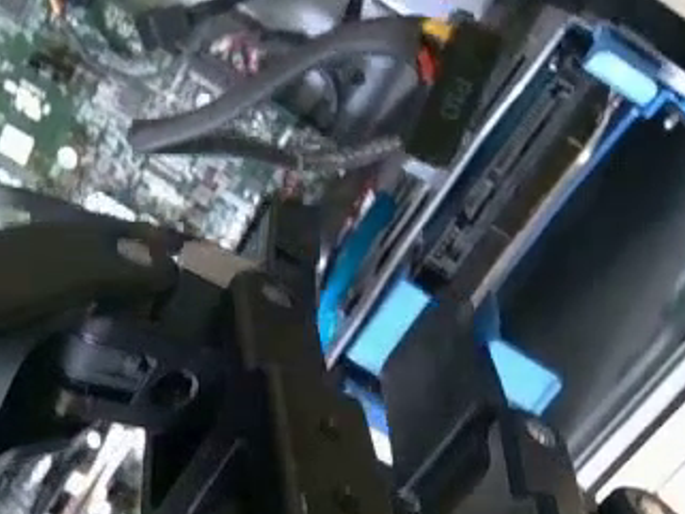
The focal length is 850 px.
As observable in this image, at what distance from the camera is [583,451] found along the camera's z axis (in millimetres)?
218

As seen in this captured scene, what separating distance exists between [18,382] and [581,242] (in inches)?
10.12

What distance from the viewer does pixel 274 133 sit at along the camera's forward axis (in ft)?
1.117

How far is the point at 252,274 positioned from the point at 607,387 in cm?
14.4

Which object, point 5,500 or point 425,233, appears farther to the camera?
point 5,500

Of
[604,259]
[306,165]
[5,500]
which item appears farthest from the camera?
[5,500]

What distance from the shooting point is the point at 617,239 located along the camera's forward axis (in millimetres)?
286

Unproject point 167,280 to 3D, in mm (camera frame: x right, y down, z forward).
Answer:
(-22, 3, 105)

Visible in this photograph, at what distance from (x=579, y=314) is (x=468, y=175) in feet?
0.288

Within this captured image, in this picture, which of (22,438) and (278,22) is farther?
(278,22)

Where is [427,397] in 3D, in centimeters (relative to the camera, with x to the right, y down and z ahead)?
(1.4, 2.2, 13.3)

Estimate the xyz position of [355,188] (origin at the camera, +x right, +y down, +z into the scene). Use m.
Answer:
(0.004, -0.019, 0.244)

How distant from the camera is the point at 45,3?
336 mm

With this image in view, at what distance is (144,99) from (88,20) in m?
0.036

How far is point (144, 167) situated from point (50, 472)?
0.538 ft

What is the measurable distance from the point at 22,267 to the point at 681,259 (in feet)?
0.639

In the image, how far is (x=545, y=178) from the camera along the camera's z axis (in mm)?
203

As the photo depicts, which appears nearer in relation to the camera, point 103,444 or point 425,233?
point 425,233

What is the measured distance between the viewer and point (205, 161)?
1.142ft

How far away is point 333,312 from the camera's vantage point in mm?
258

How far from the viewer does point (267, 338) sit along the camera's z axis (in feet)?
0.337

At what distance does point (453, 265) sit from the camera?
8.41 inches

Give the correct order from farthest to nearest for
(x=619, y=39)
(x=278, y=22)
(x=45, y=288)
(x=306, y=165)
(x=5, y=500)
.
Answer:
(x=5, y=500), (x=278, y=22), (x=306, y=165), (x=619, y=39), (x=45, y=288)
